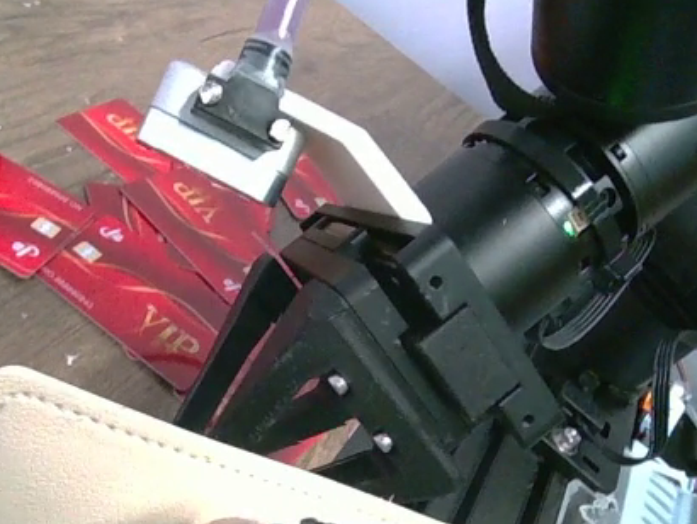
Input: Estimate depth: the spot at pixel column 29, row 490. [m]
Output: 0.097 m
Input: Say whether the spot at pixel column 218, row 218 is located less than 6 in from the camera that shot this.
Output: no
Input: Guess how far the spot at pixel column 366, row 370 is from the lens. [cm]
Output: 16.2 cm
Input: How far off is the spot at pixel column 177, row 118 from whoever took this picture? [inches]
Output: 6.4 in
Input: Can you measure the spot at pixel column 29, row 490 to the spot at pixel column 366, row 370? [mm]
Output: 85 mm
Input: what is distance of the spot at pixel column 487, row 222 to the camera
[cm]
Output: 18.5 cm
